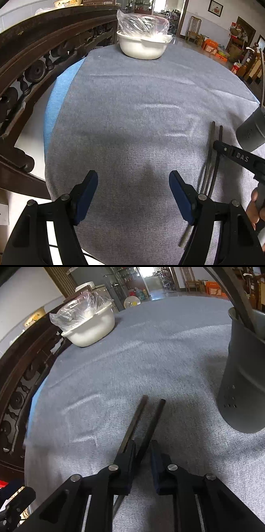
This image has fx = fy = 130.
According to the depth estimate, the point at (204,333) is 191 millimetres from the camera.
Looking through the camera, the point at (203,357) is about 160 millimetres away.
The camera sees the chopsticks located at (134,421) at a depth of 144 millimetres.
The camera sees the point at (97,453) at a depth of 140 millimetres.
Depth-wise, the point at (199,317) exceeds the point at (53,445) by 55 millimetres.
